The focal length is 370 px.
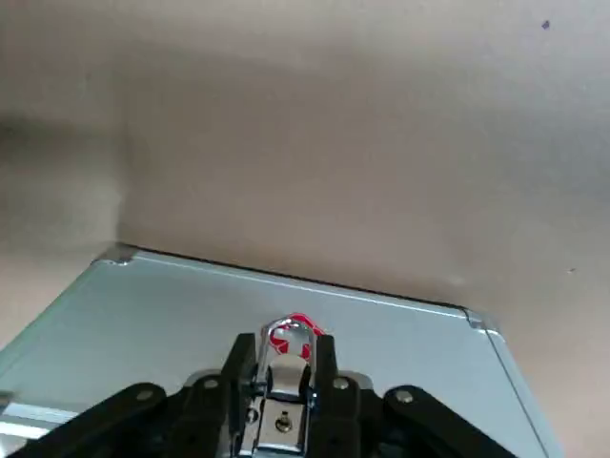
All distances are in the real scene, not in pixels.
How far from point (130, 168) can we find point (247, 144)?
0.070 metres

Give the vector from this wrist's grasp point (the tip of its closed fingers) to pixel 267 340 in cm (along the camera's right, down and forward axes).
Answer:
(-1.1, 0.1, 2.6)

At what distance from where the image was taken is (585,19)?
162 millimetres

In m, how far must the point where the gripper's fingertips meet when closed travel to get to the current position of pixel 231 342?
0.039

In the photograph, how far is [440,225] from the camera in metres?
0.213

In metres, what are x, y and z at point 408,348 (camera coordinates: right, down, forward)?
(0.053, 0.060, 0.194)

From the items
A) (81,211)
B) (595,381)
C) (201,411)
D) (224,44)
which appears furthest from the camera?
(595,381)

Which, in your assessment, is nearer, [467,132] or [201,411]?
[201,411]

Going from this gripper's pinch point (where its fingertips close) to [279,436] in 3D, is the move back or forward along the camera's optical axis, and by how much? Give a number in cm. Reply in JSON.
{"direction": "back", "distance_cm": 2.3}

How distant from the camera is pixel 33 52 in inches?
7.27

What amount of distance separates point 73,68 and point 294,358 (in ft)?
0.597

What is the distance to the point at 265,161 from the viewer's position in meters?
0.203

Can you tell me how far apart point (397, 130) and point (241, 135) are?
82 millimetres

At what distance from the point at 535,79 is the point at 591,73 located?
2.5 cm

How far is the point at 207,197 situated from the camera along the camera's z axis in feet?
0.707

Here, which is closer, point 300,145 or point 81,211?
point 300,145

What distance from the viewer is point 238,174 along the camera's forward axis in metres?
0.207

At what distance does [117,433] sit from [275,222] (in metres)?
0.143

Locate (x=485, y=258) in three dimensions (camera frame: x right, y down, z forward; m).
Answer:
(0.107, 0.014, 0.220)

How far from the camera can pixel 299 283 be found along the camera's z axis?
0.750 ft

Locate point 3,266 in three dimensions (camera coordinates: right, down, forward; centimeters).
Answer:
(-20.7, 2.2, 25.0)

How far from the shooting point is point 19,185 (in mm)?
220

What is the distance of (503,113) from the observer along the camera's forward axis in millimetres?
182

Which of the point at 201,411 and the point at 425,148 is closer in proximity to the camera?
the point at 201,411

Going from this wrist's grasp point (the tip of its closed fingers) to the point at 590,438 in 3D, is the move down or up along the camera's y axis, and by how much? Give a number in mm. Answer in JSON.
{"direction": "down", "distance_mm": 108}

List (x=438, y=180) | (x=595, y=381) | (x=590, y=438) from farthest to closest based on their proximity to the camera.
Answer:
(x=590, y=438)
(x=595, y=381)
(x=438, y=180)
